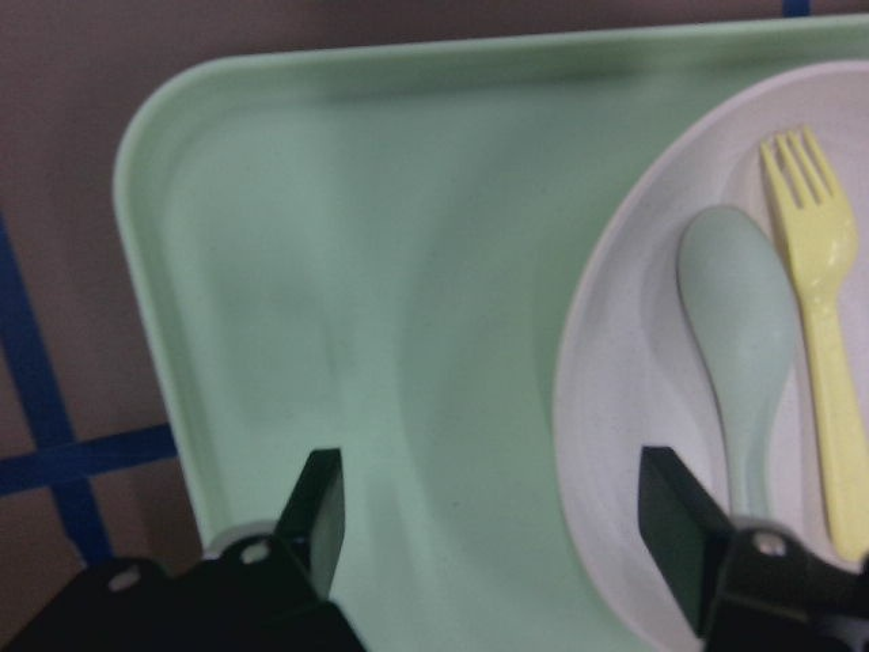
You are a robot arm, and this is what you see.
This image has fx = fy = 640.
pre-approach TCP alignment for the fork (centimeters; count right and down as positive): [10.1, -6.4]
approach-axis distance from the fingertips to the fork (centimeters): 5.4
